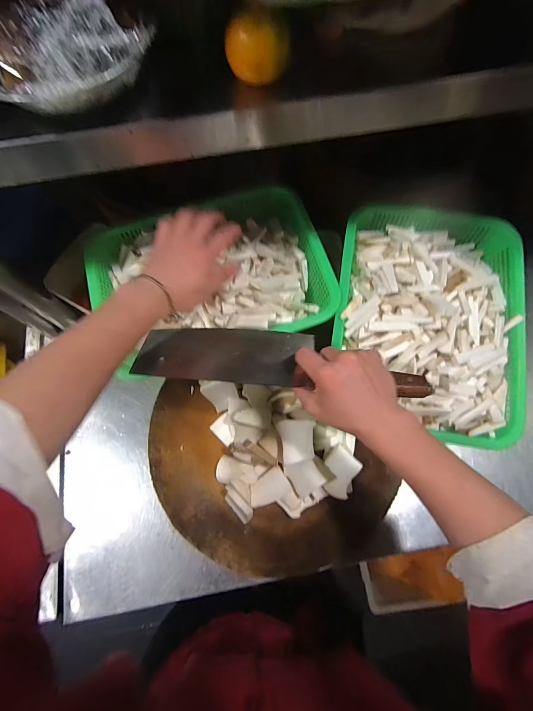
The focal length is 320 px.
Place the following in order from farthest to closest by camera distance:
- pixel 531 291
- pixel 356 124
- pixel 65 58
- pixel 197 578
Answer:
1. pixel 531 291
2. pixel 356 124
3. pixel 197 578
4. pixel 65 58

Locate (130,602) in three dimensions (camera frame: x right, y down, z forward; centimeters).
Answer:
(-22.7, 41.3, 53.4)

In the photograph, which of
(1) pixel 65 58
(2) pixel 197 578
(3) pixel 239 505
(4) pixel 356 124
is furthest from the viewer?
(4) pixel 356 124

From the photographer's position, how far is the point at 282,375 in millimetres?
389

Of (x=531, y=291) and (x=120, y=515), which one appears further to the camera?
(x=531, y=291)

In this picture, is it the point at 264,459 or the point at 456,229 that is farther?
the point at 456,229

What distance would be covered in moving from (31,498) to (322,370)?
0.835 feet

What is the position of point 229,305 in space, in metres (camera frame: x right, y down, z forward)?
(-0.056, -0.074, 0.486)

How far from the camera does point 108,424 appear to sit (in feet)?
2.046

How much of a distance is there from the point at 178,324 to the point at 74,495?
0.381 metres

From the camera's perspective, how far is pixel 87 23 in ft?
0.836

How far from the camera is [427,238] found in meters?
0.564

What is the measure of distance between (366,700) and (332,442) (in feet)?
0.993

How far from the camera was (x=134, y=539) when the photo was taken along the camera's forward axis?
566 millimetres

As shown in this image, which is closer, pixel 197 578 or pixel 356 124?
pixel 197 578

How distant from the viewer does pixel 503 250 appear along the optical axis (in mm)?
544

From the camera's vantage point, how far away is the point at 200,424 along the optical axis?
1.831 feet

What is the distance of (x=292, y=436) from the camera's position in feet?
1.576

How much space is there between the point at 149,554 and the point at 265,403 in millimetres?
334

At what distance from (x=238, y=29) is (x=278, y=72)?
0.047m

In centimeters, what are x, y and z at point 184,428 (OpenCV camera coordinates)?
(-14.1, 12.6, 55.7)

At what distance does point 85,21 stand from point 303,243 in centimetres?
37.5

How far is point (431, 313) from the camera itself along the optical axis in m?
0.456
